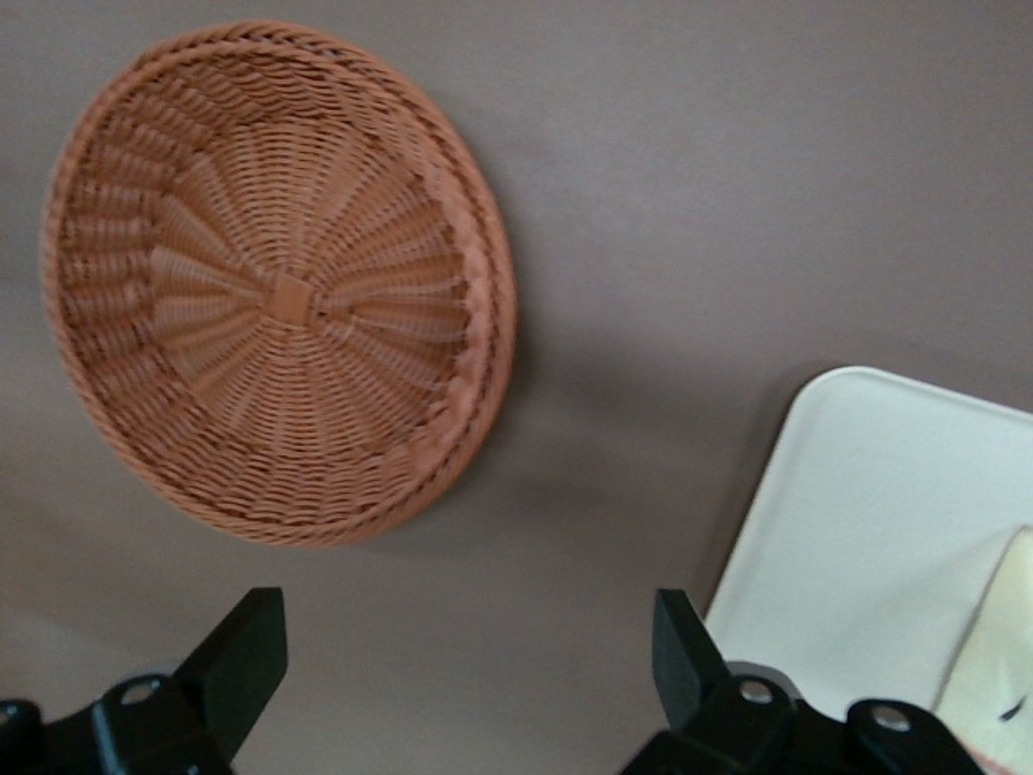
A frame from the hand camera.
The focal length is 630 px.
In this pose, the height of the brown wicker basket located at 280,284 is 0.059 m.
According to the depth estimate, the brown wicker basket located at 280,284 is 0.390 m from the camera.
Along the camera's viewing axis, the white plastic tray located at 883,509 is 0.367 m out.
